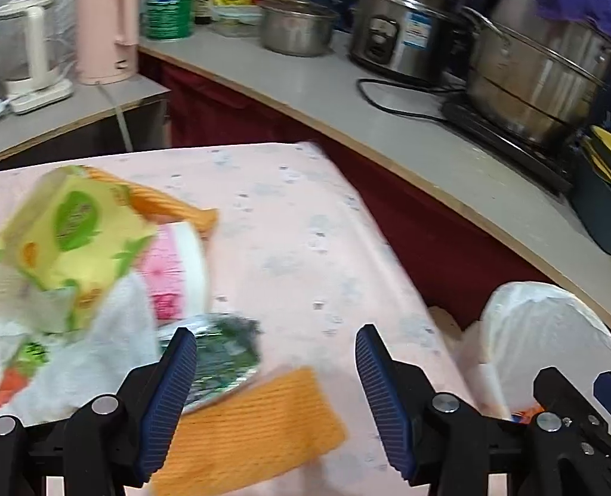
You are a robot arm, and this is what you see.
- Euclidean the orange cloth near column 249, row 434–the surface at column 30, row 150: 23.1in
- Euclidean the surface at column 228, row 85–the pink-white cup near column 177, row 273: 17.8in
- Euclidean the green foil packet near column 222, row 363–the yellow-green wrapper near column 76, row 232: 5.7in
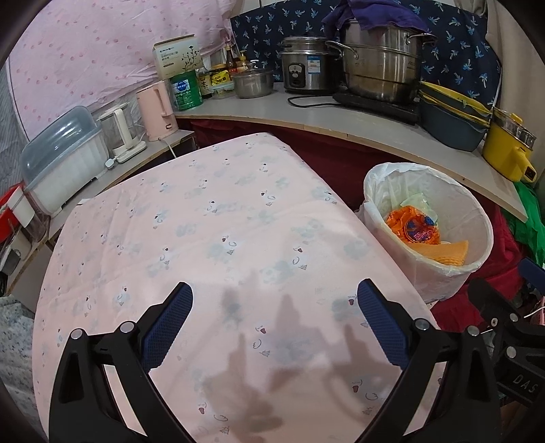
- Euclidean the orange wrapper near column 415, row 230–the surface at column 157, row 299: 16.6in
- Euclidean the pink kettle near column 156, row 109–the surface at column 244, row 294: 32.2in
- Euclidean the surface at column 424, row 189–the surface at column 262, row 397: 17.9in
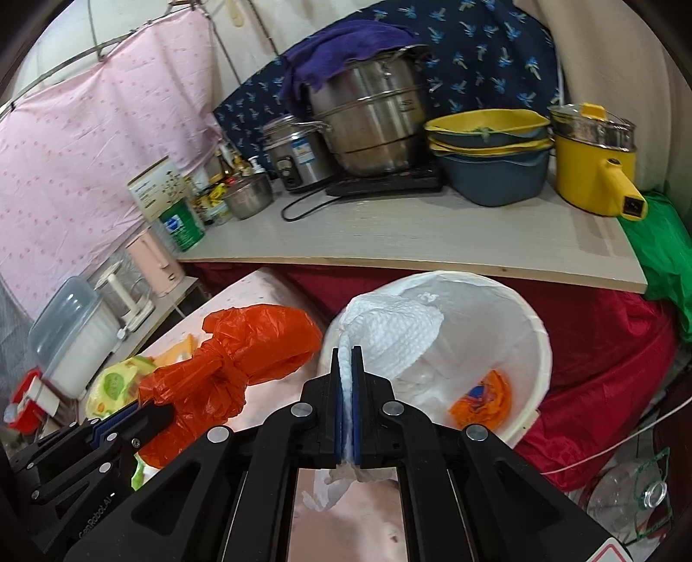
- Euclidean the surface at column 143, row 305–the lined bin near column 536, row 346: 42.2in
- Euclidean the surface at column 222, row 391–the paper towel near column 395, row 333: 4.4in
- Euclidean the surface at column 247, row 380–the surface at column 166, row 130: 51.3in
